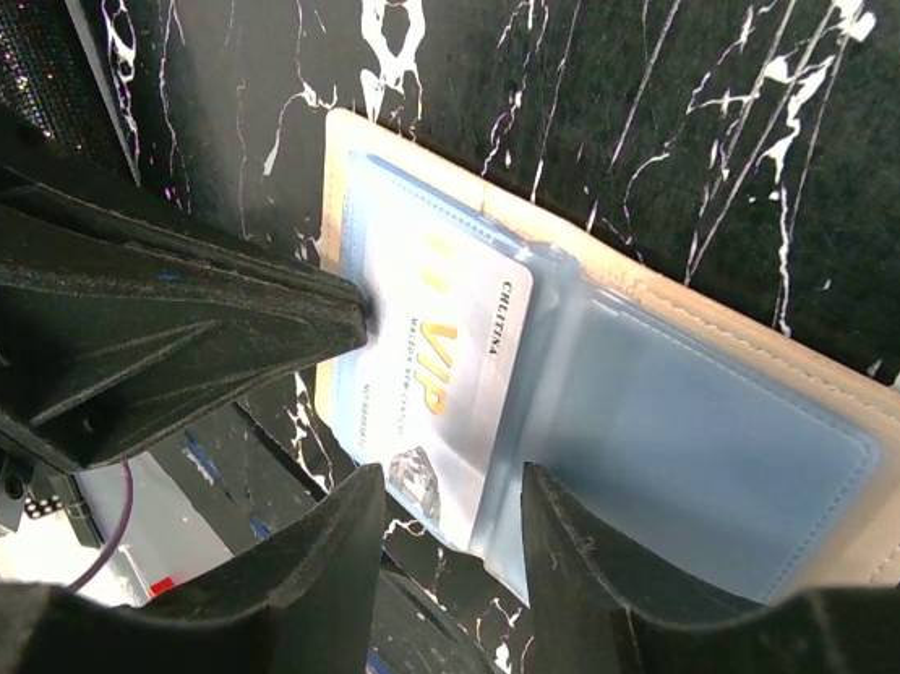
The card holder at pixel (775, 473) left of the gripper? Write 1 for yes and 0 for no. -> 0
